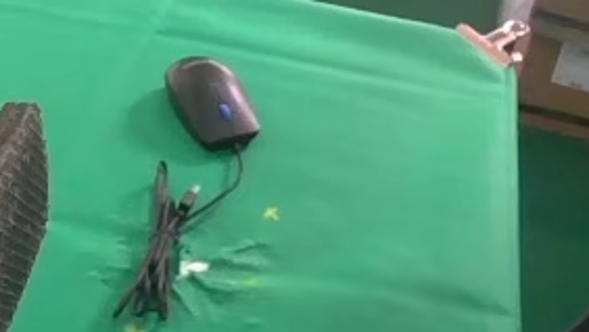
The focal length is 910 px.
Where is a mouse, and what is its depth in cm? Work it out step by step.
Location: (211, 101)
Endpoints: (179, 117), (243, 86)
Size in pixels = √((243 - 179)² + (117 - 86)²) = 71 px
True size ≈ 6.0 cm
Distance from the camera = focal length × true size / size in pixels = 910 × 6.0 / 71 = 76.9 cm
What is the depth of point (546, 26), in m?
1.816
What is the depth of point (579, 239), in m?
1.713
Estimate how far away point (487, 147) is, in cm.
75.8
